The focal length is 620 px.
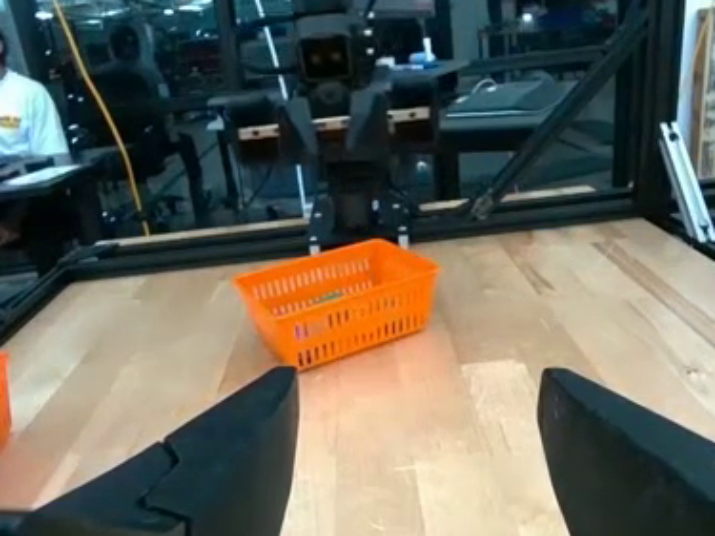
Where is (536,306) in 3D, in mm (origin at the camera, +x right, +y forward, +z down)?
(162, 557, 35)

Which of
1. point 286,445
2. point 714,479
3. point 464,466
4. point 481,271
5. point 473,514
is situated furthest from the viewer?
point 481,271

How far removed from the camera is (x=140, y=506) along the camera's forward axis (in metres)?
0.058

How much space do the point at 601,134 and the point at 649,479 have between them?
31.88 inches

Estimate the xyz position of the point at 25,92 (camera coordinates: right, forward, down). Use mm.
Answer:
(-1180, 2207, -623)

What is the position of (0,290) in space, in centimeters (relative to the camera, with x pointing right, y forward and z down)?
(-159.1, 274.4, 10.4)

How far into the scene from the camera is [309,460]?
0.384 m

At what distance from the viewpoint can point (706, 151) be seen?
3.184 m

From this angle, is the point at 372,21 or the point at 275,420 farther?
the point at 372,21

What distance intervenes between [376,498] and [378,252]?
28.4cm

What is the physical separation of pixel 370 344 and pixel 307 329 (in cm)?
6.2

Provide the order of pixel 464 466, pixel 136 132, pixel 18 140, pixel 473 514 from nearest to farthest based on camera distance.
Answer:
pixel 473 514 → pixel 464 466 → pixel 18 140 → pixel 136 132

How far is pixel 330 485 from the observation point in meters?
0.361

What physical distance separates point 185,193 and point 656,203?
2.585 metres

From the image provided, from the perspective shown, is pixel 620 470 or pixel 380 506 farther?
pixel 380 506

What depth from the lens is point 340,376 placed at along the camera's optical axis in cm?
47.7

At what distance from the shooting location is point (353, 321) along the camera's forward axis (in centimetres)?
49.2

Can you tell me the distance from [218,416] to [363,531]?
0.270 m

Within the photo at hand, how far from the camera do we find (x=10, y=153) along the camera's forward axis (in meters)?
2.177

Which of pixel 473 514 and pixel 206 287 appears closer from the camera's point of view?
pixel 473 514

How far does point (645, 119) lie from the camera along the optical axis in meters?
0.720

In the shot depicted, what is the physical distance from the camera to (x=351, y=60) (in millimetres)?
551

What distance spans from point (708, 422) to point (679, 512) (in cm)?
36.6
